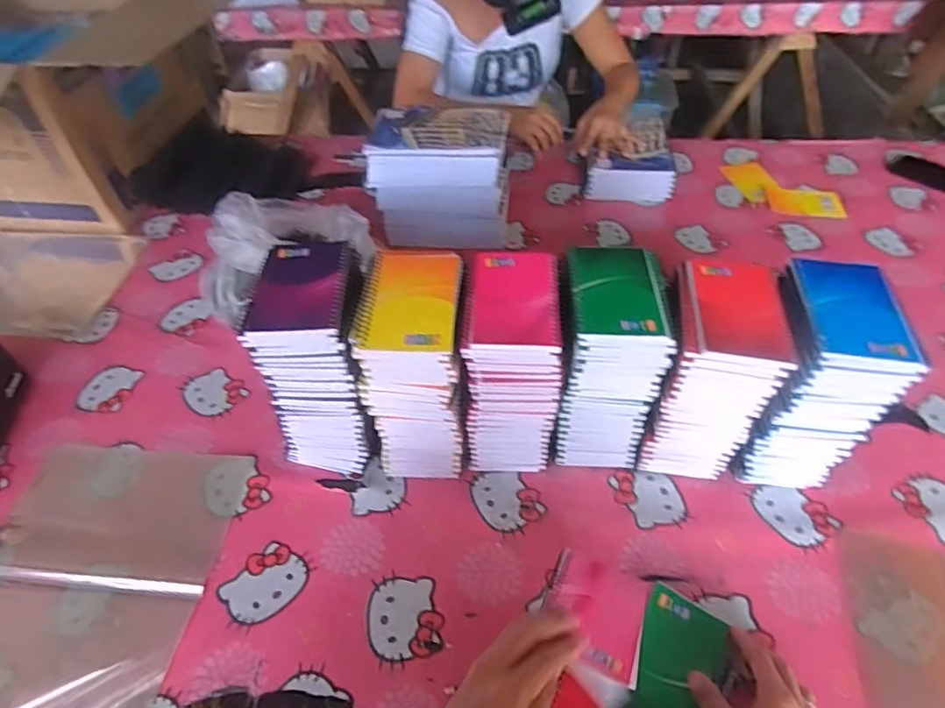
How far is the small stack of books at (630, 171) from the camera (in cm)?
110.2
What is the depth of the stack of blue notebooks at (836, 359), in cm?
60.0
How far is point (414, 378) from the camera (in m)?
0.57
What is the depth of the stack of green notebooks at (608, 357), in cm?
62.6
